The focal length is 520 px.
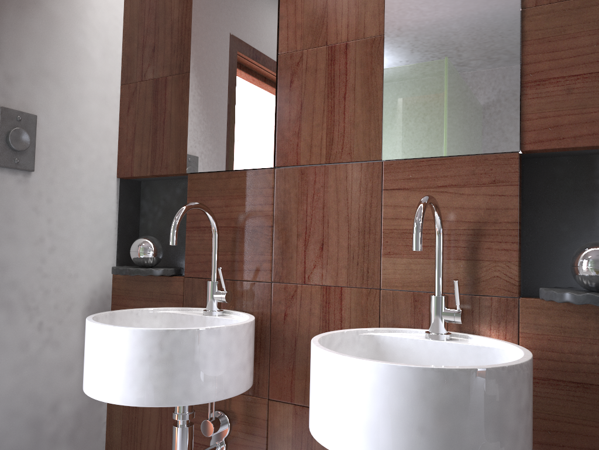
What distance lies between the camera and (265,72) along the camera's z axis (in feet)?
4.83

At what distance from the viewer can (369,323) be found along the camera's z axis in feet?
4.22

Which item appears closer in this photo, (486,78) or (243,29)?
(486,78)

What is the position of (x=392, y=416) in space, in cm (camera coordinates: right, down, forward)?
(15, 30, 82)

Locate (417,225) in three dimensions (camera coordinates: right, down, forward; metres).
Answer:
(0.23, 0.00, 1.01)

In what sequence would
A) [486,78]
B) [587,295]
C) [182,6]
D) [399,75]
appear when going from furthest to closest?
[182,6]
[399,75]
[486,78]
[587,295]

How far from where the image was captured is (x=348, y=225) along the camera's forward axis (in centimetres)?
133

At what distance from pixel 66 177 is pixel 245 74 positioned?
0.63 meters

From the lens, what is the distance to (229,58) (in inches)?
60.6

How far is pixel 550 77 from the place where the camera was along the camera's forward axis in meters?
1.12

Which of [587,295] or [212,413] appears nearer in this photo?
[587,295]

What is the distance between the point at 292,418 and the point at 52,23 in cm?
133

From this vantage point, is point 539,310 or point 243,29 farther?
point 243,29

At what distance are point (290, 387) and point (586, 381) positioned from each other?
700 mm

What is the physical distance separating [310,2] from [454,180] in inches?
25.2

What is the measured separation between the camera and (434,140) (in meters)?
1.22

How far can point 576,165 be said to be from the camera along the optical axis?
118 cm

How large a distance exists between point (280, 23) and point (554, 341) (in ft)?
3.50

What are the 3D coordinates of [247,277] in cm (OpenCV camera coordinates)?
(-15, 15, 147)

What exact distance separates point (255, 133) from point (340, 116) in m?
0.26

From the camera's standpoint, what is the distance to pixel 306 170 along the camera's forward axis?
4.57 feet

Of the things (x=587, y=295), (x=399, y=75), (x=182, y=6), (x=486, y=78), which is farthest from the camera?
(x=182, y=6)

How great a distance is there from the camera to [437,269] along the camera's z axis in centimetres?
115
